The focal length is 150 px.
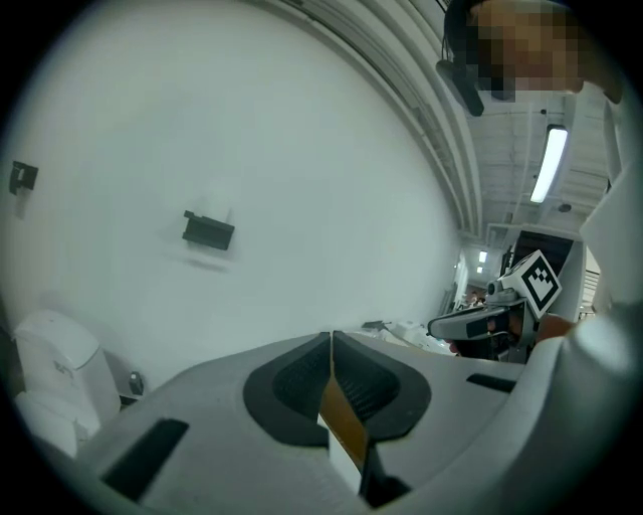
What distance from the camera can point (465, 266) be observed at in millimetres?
3585

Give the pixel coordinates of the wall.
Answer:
(250,122)

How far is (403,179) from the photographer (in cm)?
112.6

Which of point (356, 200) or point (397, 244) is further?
point (397, 244)

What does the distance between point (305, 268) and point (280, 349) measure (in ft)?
2.205

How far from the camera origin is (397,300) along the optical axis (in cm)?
140.0

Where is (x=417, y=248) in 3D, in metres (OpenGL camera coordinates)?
(0.959, 0.100, -1.471)

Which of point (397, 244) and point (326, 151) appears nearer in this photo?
point (326, 151)

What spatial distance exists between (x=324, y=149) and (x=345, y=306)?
36.55 inches

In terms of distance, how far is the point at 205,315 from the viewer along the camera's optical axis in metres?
0.507

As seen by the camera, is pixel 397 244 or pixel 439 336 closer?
pixel 439 336

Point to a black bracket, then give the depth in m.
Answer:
(208, 229), 0.441 m

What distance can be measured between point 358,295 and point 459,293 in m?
4.263

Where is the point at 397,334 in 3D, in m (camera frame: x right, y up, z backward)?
(0.648, -0.701, -1.241)

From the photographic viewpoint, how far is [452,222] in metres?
2.324

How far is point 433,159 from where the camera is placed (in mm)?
1324

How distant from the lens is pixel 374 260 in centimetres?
105.5

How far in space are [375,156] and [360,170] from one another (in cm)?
21.0

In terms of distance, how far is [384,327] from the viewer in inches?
44.57
